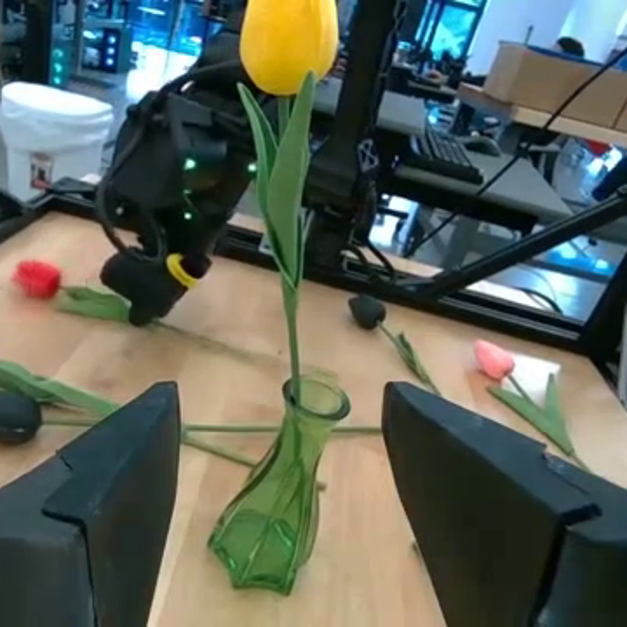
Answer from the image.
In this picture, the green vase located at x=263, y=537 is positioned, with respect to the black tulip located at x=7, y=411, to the right.
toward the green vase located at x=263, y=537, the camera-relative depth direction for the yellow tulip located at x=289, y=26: farther
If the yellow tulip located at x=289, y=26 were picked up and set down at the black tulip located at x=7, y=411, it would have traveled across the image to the left.
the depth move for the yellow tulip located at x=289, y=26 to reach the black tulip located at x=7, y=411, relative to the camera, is farther
